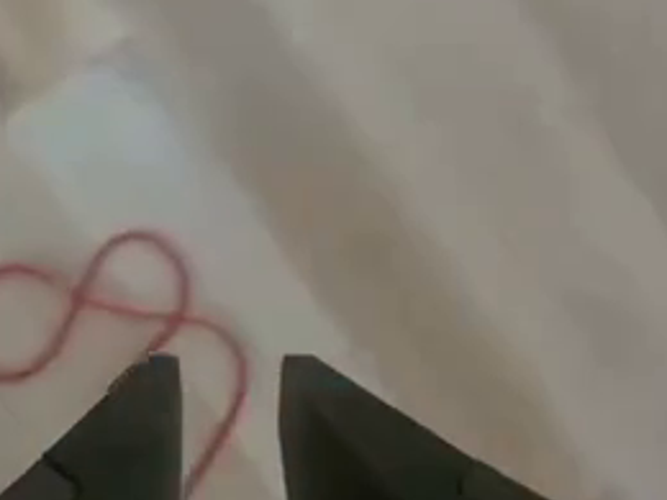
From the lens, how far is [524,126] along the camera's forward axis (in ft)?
0.910

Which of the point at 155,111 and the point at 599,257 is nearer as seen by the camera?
the point at 155,111

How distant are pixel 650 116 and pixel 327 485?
23.8 cm

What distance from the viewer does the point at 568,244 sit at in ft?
0.919

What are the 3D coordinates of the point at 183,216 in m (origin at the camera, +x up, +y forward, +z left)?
(0.010, 0.236, 0.043)

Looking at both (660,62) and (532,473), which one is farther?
(660,62)

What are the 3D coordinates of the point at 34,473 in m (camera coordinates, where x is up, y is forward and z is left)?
(-0.019, 0.068, 0.026)

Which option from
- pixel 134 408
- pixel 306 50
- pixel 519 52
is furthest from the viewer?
pixel 519 52

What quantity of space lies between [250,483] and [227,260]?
0.210ft

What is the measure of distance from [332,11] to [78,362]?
5.08 inches

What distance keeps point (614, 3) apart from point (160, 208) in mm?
163

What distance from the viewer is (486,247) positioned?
270mm

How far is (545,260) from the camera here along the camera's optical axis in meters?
0.277

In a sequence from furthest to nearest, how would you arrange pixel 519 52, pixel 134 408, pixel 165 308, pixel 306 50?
1. pixel 519 52
2. pixel 306 50
3. pixel 165 308
4. pixel 134 408

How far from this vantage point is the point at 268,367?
0.243 m

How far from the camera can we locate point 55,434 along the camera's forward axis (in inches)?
8.64

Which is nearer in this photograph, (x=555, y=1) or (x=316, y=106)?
(x=316, y=106)

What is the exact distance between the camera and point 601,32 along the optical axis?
28.9 cm

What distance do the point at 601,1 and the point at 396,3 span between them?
71mm

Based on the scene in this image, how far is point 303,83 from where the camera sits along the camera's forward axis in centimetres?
25.2

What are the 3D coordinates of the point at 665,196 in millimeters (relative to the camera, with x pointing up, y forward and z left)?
(17, 294, -103)

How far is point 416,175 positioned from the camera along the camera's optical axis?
0.263 m

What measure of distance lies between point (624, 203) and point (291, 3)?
124mm
